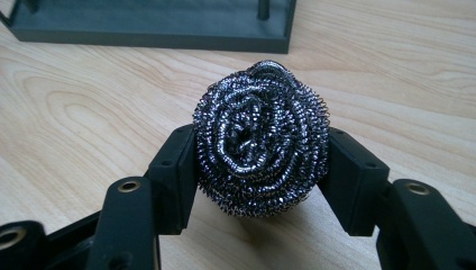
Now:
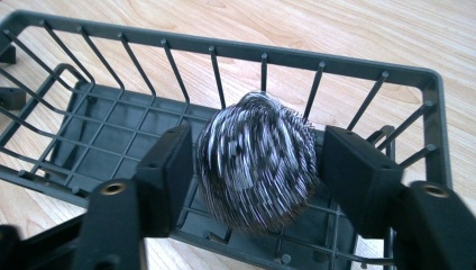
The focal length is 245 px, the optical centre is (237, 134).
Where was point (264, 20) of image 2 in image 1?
out of view
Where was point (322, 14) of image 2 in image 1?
out of view
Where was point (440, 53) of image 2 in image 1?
out of view
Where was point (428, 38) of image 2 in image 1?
out of view
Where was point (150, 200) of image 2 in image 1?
on the gripper
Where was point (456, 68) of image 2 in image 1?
out of view
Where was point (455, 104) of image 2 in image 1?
out of view
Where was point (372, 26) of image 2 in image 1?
out of view
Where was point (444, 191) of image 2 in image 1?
on the gripper
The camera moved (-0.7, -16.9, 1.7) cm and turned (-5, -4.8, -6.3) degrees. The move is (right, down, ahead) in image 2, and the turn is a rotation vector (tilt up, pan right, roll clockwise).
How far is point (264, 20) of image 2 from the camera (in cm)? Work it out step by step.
In image 1: out of view, so can't triangulate
Depth by eye ≈ 27.8 cm
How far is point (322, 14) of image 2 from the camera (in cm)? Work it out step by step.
In image 1: out of view, so can't triangulate
Depth by eye ≈ 27.5 cm
